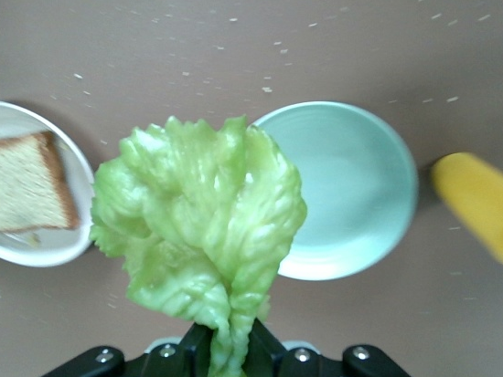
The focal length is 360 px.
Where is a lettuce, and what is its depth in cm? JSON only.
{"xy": [200, 243], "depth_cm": 12.1}
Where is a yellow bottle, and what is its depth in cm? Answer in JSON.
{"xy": [493, 212], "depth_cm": 25.2}
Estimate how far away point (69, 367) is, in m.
0.106
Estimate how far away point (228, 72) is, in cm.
34.9
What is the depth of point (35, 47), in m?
0.358
